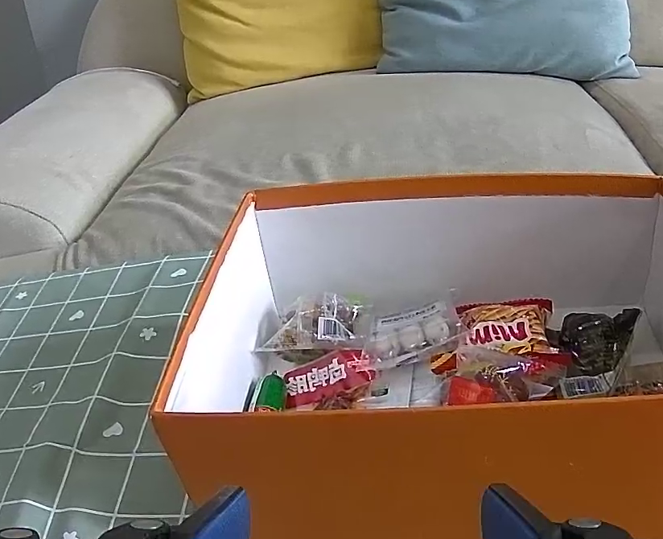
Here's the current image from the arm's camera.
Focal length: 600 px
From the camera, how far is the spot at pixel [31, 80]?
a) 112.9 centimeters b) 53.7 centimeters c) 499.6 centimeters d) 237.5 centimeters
d) 237.5 centimeters
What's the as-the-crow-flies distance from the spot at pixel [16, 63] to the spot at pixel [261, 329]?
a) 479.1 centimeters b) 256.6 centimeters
b) 256.6 centimeters
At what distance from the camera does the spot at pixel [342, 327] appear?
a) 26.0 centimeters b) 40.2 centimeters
b) 40.2 centimeters
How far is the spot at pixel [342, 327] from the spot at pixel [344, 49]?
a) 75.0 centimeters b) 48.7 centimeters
a) 75.0 centimeters
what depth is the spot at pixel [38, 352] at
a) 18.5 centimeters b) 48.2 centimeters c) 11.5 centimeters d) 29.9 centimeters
b) 48.2 centimeters
